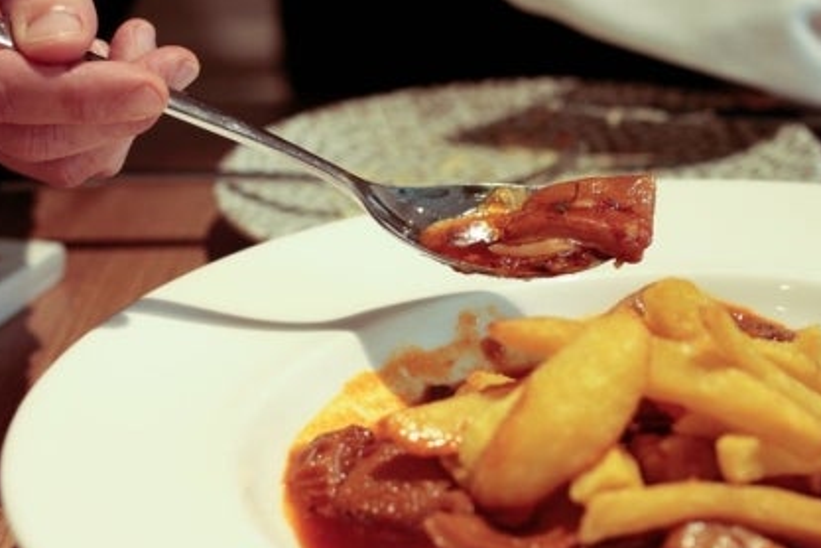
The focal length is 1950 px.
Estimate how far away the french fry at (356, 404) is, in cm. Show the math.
Opposite edges: (293, 446), (390, 388)
True span ≈ 3.2 cm
Apparent span = √((390 − 293)² + (446 − 388)²) = 113 px
Distance from the camera = focal length × true span / apparent span = 1950 × 3.2 / 113 = 55.2 cm
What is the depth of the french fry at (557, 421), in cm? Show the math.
Opposite edges: (477, 503), (648, 331)
True span ≈ 5.7 cm
Apparent span = √((648 − 477)² + (503 − 331)²) = 243 px
Distance from the camera = focal length × true span / apparent span = 1950 × 5.7 / 243 = 45.7 cm
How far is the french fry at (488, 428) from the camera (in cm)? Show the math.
Opposite edges: (520, 383), (458, 479)
True span ≈ 2.8 cm
Apparent span = √((520 − 458)² + (479 − 383)²) = 114 px
Distance from the camera = focal length × true span / apparent span = 1950 × 2.8 / 114 = 47.9 cm
